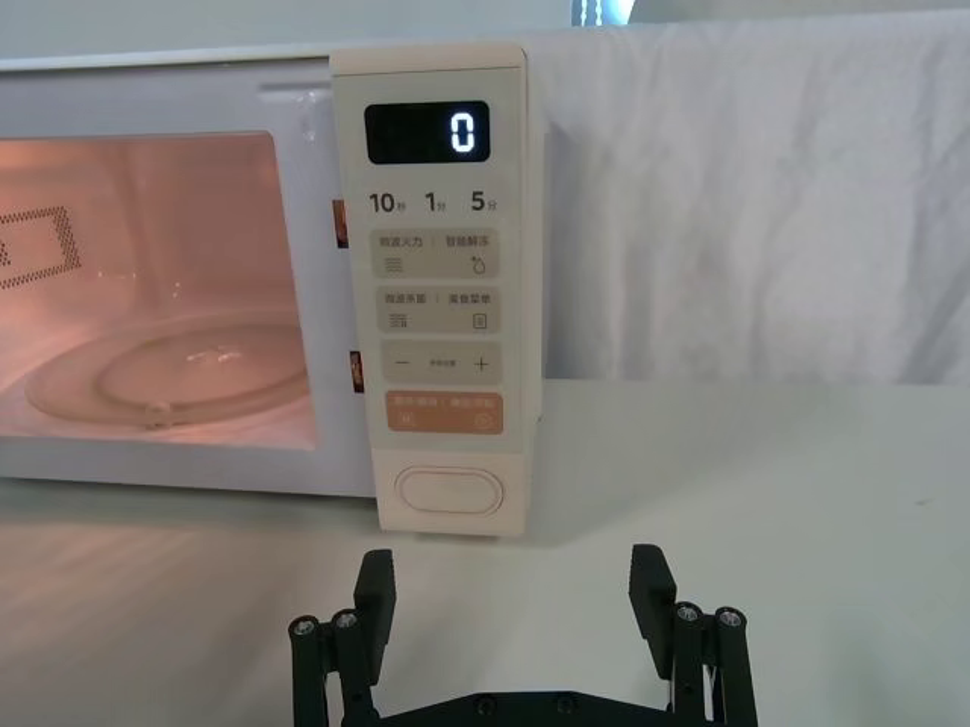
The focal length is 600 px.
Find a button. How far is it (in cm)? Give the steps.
Position in the image: (456, 491)
Endpoints: (395, 488), (501, 492)
Size in the image = sqrt((501 - 395)**2 + (492 - 488)**2) = 106 px
Physical size ~ 5.7 cm
Distance from the camera = focal length * physical size / size in the image = 600 * 5.7 / 106 = 32.3 cm
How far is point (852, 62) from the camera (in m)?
0.506
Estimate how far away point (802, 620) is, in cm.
28.4
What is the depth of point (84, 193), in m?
0.484
